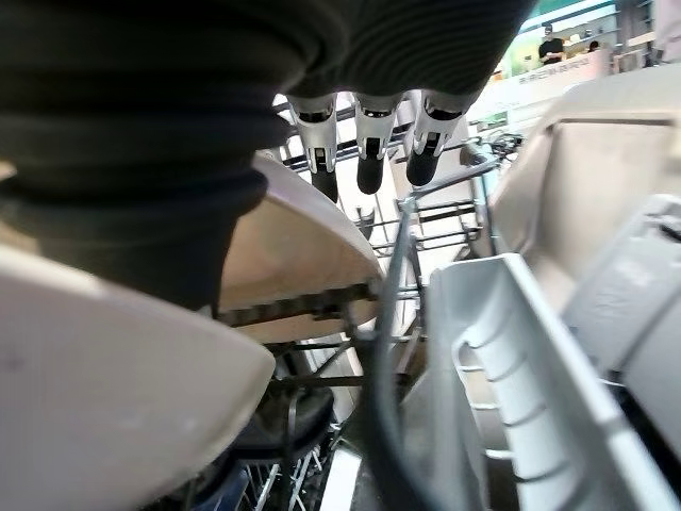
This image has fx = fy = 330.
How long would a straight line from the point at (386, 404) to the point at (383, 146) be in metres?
About 0.115m apart.
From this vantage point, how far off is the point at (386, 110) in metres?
The point at (386, 110) sits about 0.116m away.
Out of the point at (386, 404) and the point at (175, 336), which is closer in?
It's the point at (175, 336).
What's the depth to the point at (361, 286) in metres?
0.140m from the camera.
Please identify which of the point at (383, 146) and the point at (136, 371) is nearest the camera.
The point at (136, 371) is closest.
